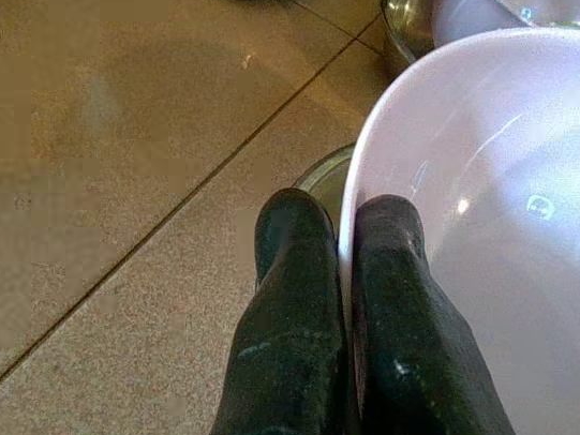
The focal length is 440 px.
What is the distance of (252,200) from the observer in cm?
16.5

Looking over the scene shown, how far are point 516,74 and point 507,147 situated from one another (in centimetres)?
2.4

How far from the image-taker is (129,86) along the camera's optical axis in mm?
182

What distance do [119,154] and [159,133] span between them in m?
0.02

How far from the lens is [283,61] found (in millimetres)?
225

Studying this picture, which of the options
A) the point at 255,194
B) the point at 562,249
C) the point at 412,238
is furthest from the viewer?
the point at 255,194

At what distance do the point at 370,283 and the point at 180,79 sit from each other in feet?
0.52

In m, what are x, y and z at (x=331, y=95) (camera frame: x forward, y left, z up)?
(0.219, -0.021, 0.062)

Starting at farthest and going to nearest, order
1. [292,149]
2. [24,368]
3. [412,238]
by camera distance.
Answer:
[292,149]
[24,368]
[412,238]

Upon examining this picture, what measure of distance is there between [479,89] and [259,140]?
0.306ft

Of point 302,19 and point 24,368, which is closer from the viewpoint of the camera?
point 24,368

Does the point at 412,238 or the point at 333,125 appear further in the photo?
the point at 333,125

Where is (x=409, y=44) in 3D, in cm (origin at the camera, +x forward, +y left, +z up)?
(21.3, -6.0, 8.7)

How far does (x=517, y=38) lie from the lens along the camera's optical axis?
4.45 inches

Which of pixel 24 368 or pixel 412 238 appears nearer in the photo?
pixel 412 238

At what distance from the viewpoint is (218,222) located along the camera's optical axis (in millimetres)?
155

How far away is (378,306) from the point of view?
0.06m

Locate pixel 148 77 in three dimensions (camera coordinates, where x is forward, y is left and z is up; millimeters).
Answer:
(189, 61, 61)

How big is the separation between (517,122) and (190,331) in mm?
119

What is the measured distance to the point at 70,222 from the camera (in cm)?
14.0

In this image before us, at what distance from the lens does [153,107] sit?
179 millimetres

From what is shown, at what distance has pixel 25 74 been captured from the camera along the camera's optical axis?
0.558 feet

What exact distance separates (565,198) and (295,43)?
0.528 feet
